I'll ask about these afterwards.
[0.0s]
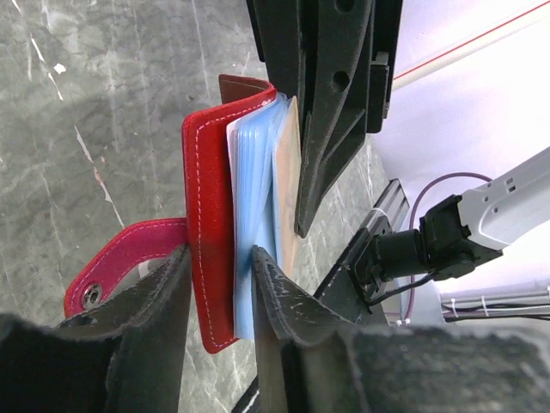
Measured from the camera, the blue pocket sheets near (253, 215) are 13.8cm away.
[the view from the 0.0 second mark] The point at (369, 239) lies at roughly 54.9cm from the camera.
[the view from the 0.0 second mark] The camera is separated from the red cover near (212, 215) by 13.0cm.
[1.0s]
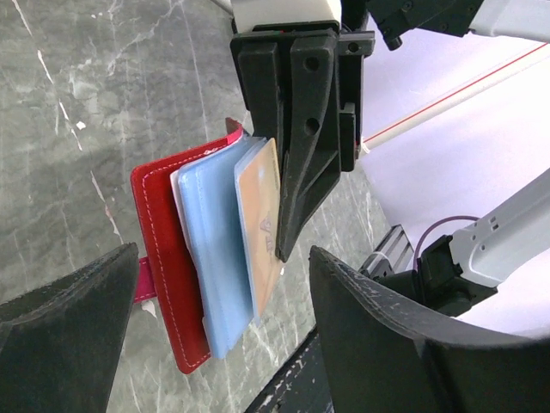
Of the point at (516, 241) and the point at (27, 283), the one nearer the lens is the point at (27, 283).
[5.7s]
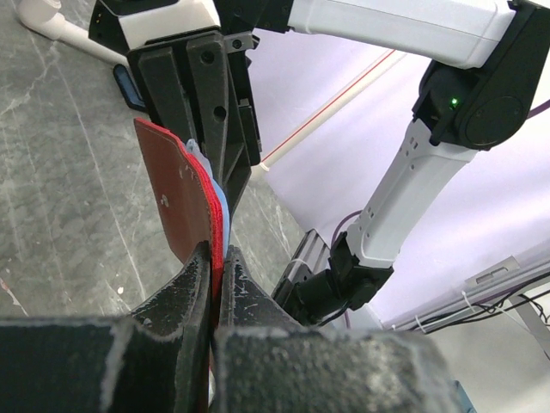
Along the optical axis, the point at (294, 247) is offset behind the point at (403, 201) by 27.4cm.
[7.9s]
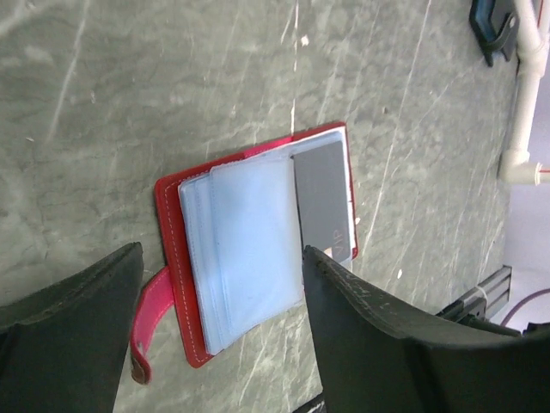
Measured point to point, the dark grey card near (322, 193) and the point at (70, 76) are 16.2cm apart.
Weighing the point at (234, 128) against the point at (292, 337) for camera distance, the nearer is the point at (234, 128).
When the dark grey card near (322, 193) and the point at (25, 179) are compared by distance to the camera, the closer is the point at (25, 179).
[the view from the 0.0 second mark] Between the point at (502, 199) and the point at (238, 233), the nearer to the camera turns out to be the point at (238, 233).
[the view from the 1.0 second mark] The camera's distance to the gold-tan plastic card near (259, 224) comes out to 18.9cm.
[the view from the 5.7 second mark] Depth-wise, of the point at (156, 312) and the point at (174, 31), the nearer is the point at (156, 312).
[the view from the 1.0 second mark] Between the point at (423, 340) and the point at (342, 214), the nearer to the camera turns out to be the point at (423, 340).
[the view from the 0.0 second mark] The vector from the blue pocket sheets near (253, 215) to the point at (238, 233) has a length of 0.9cm.
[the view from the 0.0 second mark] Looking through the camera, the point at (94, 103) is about 22.9cm away.
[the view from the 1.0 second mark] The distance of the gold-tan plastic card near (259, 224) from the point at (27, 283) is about 13.7cm.
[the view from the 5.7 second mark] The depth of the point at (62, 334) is 3.1cm.
